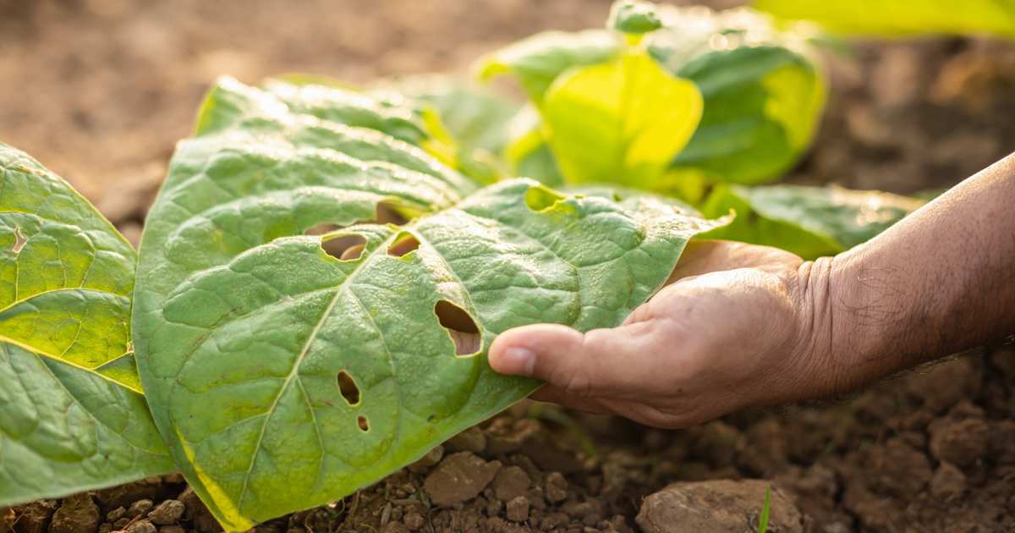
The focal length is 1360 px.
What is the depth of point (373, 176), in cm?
70.3
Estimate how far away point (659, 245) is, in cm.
62.5
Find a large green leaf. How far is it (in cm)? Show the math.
Location: (805, 215)
Endpoints: (701, 209), (917, 207)
Size in pixels = √((917 - 701)² + (209 - 207)²) = 216 px
True size ≈ 12.0 cm
Distance = focal length × true size / size in pixels = 1360 × 12.0 / 216 = 75.6 cm
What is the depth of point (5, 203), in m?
0.63
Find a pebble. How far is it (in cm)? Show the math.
Location: (458, 478)
Endpoints: (426, 492), (499, 462)
Size in pixels = √((499 - 426)² + (492 - 462)²) = 79 px
True size ≈ 3.8 cm
Distance = focal length × true size / size in pixels = 1360 × 3.8 / 79 = 65.4 cm
